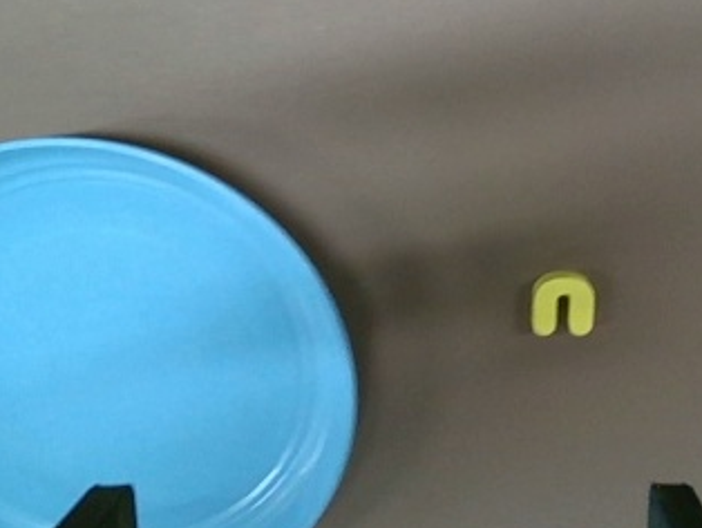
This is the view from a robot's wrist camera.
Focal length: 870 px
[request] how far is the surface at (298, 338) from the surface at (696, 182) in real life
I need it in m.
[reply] approx. 0.164 meters
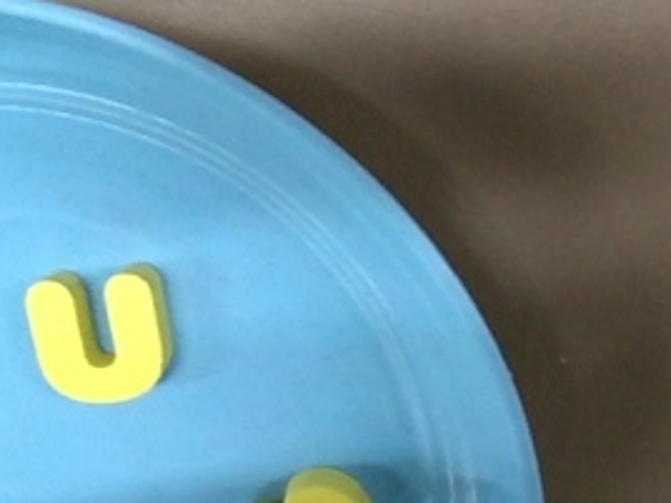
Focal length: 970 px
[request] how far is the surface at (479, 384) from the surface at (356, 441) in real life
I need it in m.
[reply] approx. 0.032 meters
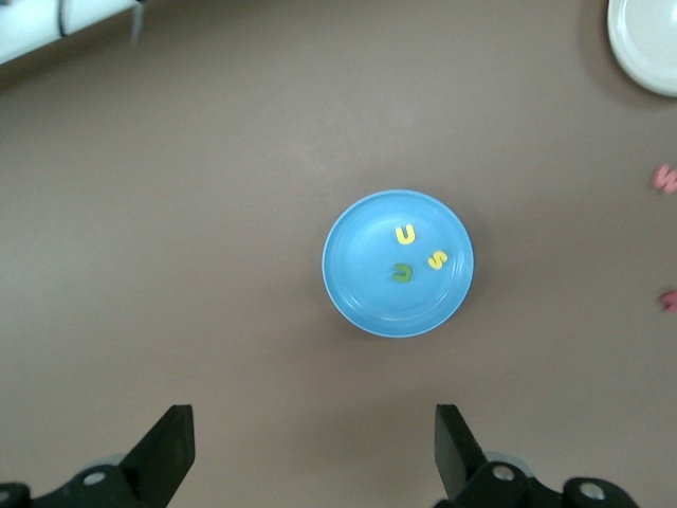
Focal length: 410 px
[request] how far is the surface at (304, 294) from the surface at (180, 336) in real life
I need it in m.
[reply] approx. 0.200 meters
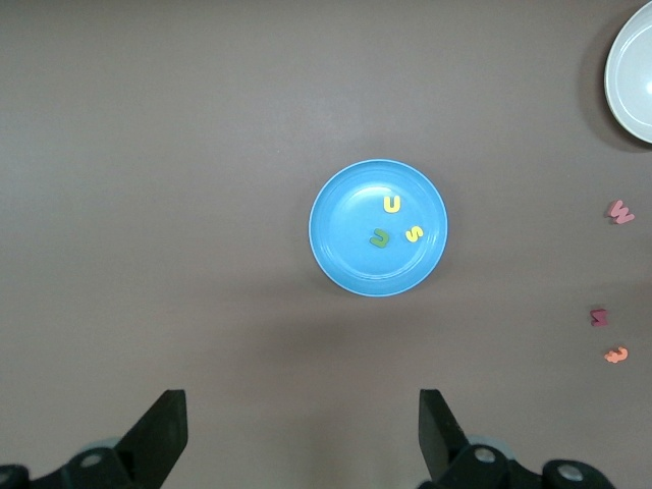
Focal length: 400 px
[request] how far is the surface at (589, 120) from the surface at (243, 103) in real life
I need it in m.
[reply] approx. 0.494 meters
